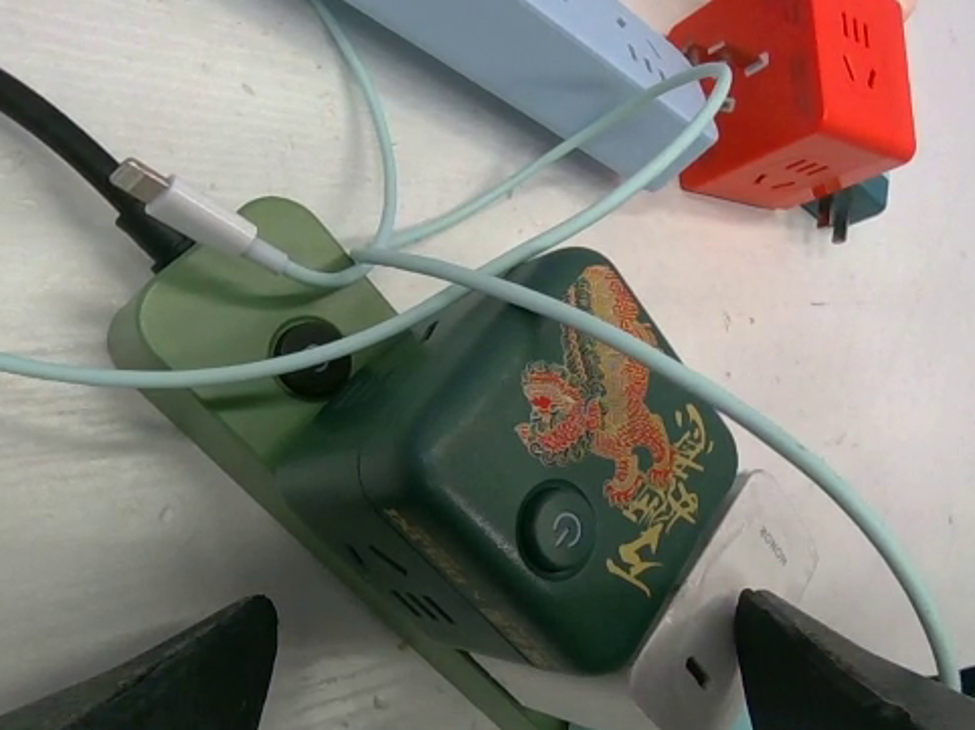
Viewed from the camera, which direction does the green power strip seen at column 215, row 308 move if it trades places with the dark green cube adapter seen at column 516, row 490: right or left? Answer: right
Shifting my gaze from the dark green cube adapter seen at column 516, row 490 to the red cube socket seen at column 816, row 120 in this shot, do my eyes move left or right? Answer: right
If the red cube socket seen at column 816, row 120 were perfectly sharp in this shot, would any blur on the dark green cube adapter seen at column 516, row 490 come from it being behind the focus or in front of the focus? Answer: in front of the focus
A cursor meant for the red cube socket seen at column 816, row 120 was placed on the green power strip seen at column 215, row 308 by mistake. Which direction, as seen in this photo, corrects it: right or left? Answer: right
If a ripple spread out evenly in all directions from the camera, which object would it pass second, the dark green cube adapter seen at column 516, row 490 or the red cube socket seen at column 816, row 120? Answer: the red cube socket
